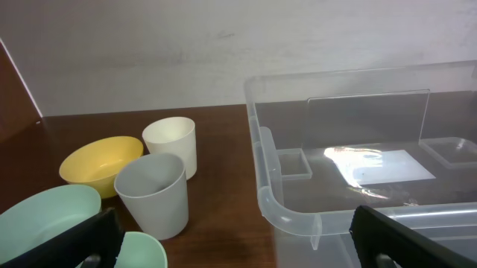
Someone sees this photo reflected in a mirror. Which half, right or left, should they look at to find the part of the yellow bowl at pixel 92,167?
[A] right
[B] left
A
Where, left or right, would the yellow bowl at pixel 92,167 be in a left-right mirrored copy of the picture?
[A] right
[B] left
A
